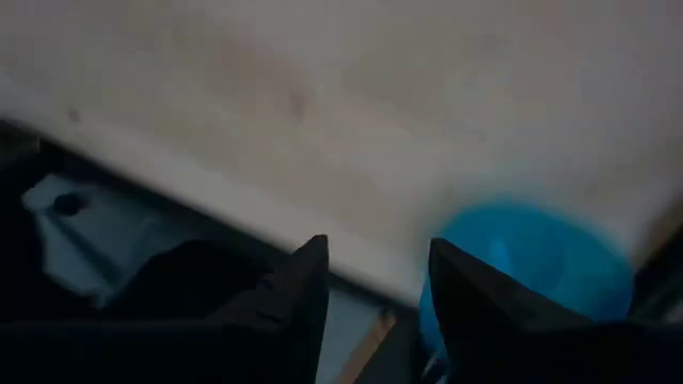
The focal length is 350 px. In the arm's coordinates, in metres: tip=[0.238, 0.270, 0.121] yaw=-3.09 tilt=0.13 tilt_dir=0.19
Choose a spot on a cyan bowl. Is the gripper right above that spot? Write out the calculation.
Cyan bowl: at (528, 265)
Going straight down, the gripper lands at: (383, 156)
Error right in the picture ≈ 0.097 m
Error up in the picture ≈ -0.068 m
Picture right, in the arm's axes = (cos(yaw), sin(yaw)) = (cos(-3.09), sin(-3.09)) = (-0.999, -0.052)
Picture up, in the arm's axes = (-sin(yaw), cos(yaw)) = (0.052, -0.999)
Move = error right · picture right + error up · picture up = 0.097 · (-0.999, -0.052) + (-0.068) · (0.052, -0.999) = (-0.100, 0.063) m
Goal = tip + move = (0.238, 0.270) + (-0.100, 0.063) = (0.138, 0.333) m
Length of the move = √((-0.100)² + 0.063²) = 0.118 m
Lined up (within 0.02 m)? 0.118 ≥ 0.02, so no
